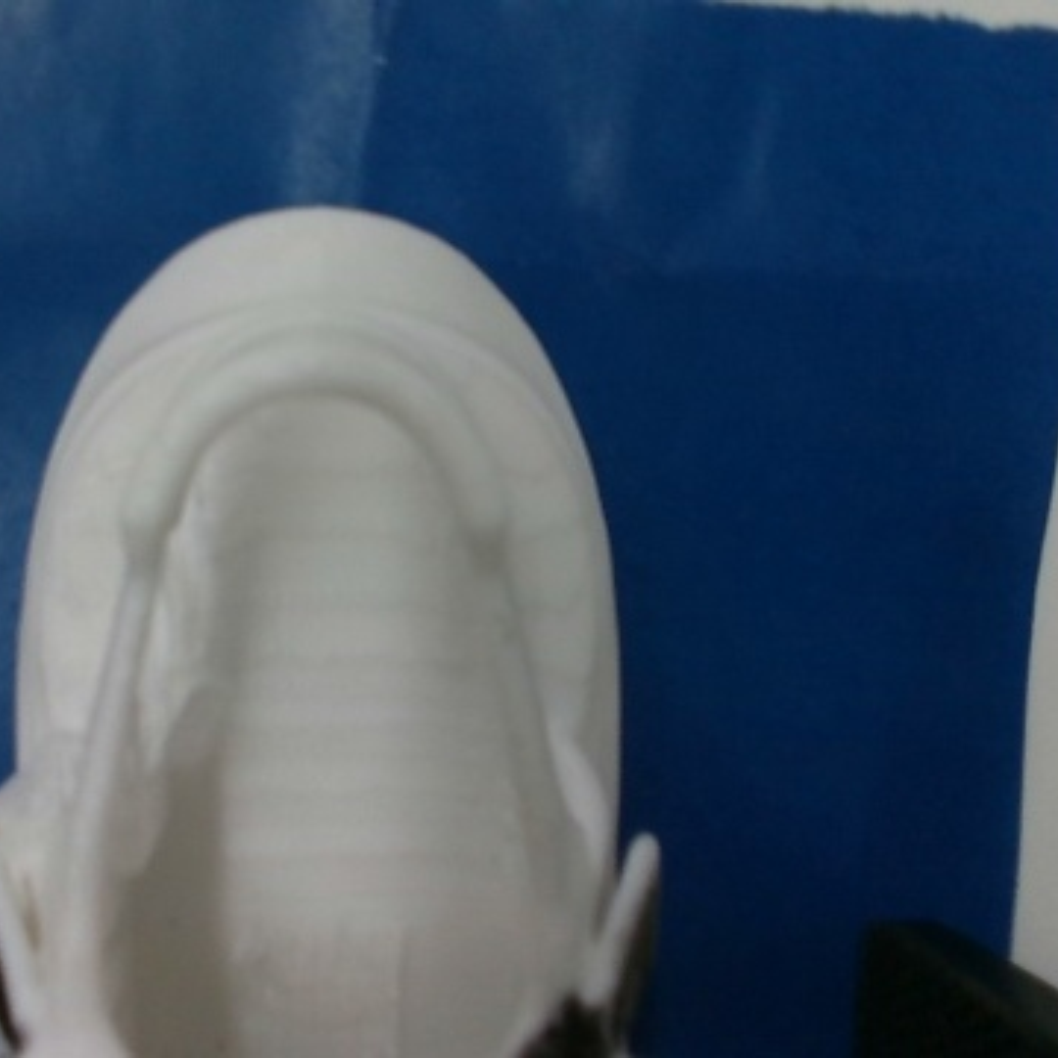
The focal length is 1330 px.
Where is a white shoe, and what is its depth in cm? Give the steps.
Pixel: (277, 868)
Opposite edges: (22, 633), (612, 633)
Size in pixels = 612 - 22 = 590 px
True size ≈ 5.0 cm
Depth = focal length · true size / size in pixels = 1330 · 5.0 / 590 = 11.3 cm
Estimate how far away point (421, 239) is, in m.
0.110
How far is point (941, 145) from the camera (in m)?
0.105
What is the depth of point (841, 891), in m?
0.117
